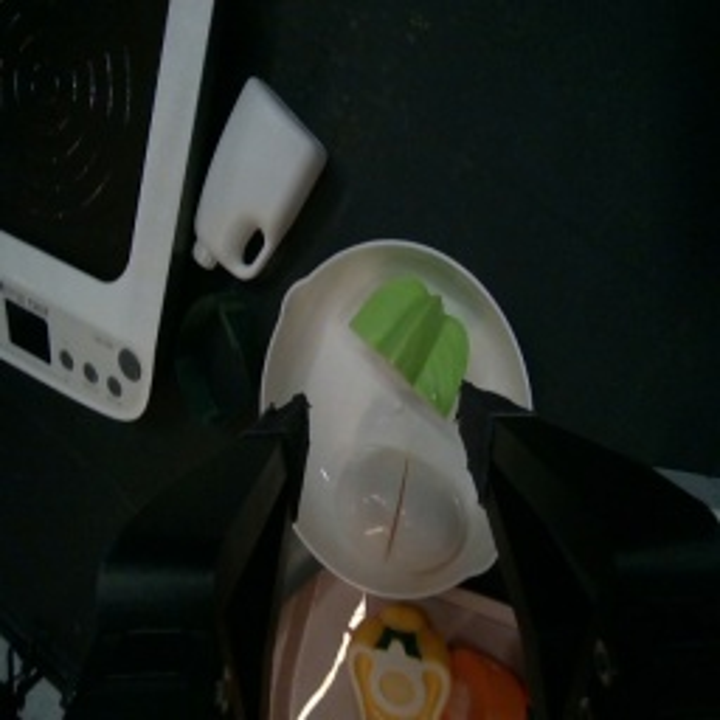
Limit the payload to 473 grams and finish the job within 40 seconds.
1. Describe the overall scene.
A black gripper reaches over a dark surface toward a white bowl holding a green, leafy-looking toy item. A white bottle with a handle and a white appliance with a dark top lie to the left. Below the bowl, a pale pink tray holds yellow and orange items.
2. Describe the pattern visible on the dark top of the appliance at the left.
Concentric rings
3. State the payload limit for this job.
The payload limit is 473 grams.
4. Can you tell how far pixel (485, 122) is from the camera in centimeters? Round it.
around 19 cm
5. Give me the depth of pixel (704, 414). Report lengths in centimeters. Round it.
around 18 cm
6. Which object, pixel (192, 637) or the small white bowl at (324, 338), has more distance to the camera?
the small white bowl at (324, 338)
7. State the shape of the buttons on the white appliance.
Round
